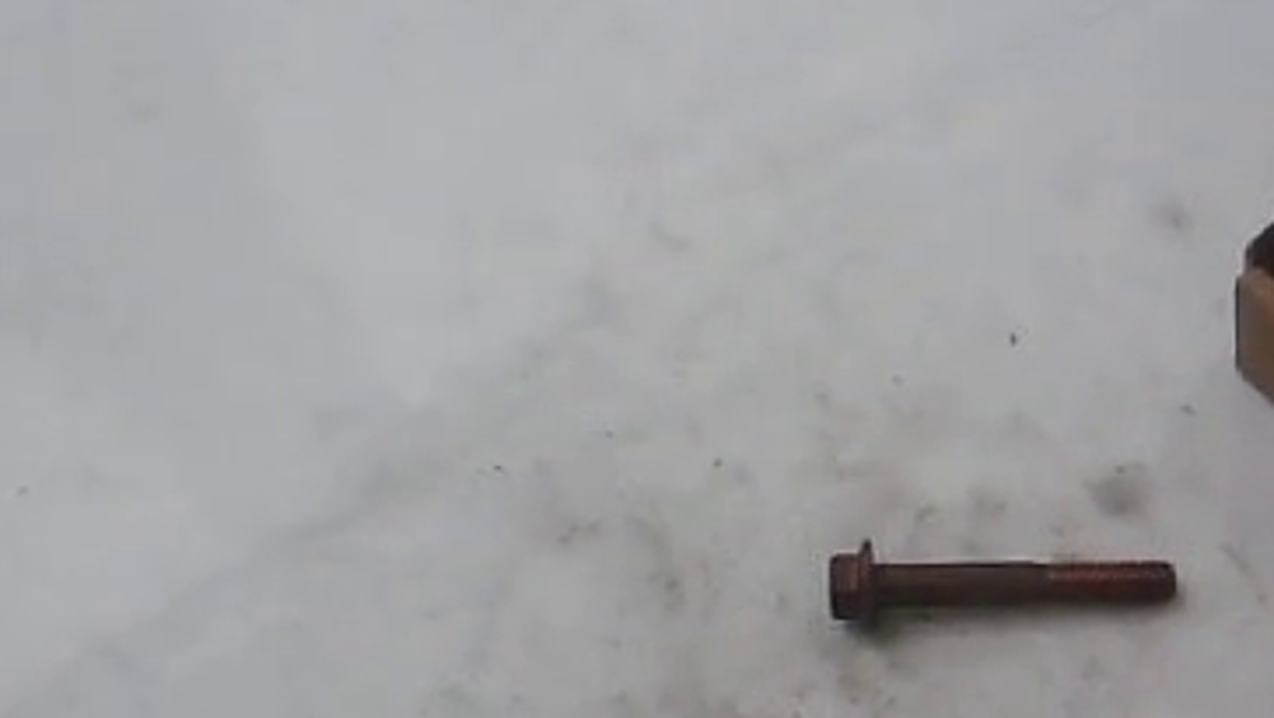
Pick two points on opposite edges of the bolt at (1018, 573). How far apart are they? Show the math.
Physical size ≈ 7.2 cm
Edge pixels: (831, 589), (1166, 561)
Size in pixels = √((1166 − 831)² + (589 − 561)²) = 336 px
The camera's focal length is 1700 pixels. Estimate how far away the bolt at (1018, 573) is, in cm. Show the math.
Depth = focal length × physical size / size in pixels = 1700 × 7.2 / 336 = 36.4 cm
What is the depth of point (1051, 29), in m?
0.444
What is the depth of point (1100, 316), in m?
0.403
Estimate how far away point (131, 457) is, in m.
0.428
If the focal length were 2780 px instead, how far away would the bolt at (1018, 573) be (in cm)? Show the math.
Depth = focal length × physical size / size in pixels = 2780 × 7.2 / 336 = 59.6 cm
